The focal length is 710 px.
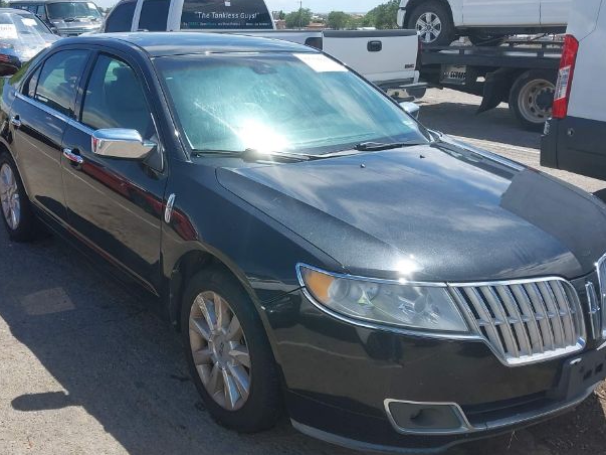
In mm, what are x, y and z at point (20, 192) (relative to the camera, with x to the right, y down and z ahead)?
(-2206, -271, 5425)

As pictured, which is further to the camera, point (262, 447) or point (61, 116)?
point (61, 116)

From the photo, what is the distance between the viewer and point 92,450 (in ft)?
10.2

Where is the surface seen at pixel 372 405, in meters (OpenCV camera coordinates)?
(0.26, 0.66, 2.67)

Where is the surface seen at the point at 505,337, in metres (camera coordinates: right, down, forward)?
(0.74, 0.40, 2.65)

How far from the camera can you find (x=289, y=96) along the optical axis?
4.13 m

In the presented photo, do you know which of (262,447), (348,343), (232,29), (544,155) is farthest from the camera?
(232,29)

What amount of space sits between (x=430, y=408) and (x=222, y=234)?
1.13 m

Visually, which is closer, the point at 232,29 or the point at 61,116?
the point at 61,116

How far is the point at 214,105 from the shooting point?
12.6 feet

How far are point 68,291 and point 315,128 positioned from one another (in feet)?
7.03

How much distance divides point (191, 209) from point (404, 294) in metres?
1.16

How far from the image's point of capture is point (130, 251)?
3.87 metres

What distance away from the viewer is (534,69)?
11108 mm

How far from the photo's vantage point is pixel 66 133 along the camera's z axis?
4438mm

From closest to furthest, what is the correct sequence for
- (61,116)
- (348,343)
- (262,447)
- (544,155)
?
(348,343), (262,447), (61,116), (544,155)

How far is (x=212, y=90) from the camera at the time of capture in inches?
154

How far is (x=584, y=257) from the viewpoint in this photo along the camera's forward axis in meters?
2.99

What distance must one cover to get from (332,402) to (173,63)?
7.17 ft

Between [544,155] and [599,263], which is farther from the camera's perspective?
[544,155]

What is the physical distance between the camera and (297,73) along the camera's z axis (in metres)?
4.36

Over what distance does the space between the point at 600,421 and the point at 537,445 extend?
16.4 inches

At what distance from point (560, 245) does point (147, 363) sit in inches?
88.2
